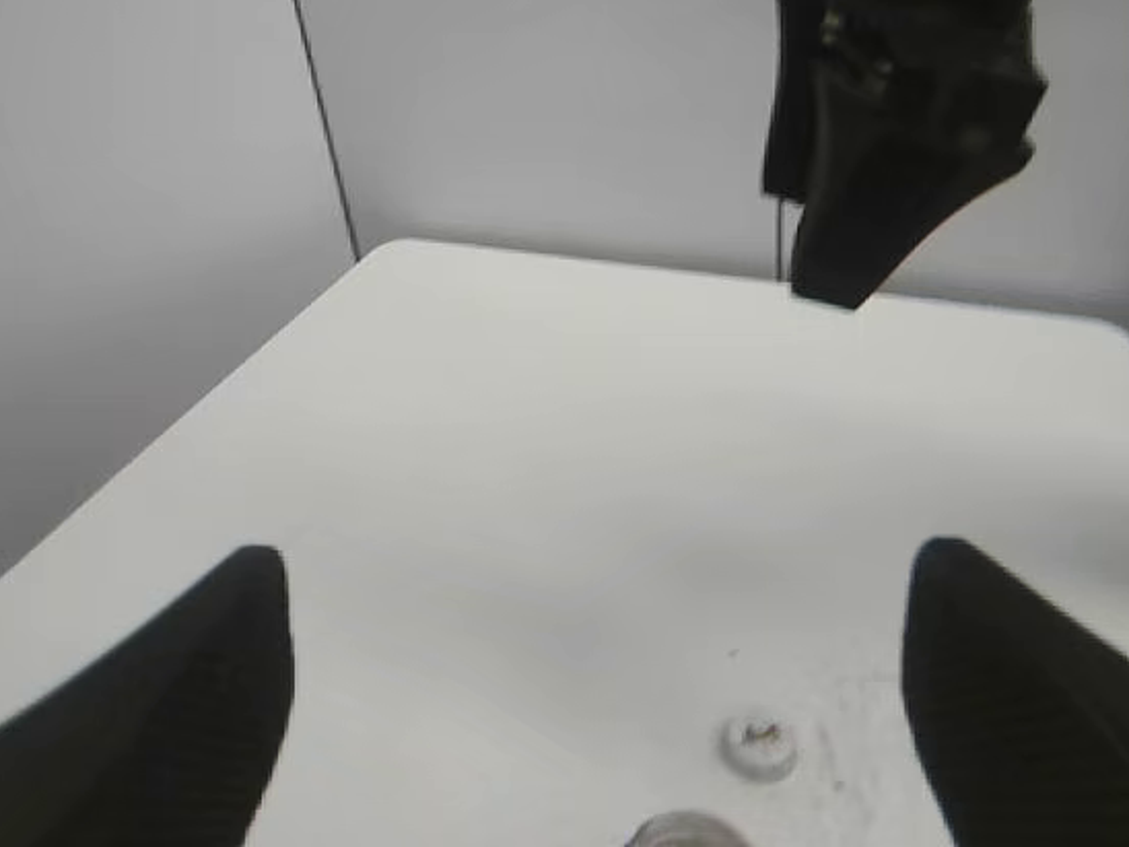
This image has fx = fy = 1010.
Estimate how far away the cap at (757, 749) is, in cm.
43.9
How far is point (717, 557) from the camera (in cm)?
54.1
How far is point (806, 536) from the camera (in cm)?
54.8
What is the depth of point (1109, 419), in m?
0.61
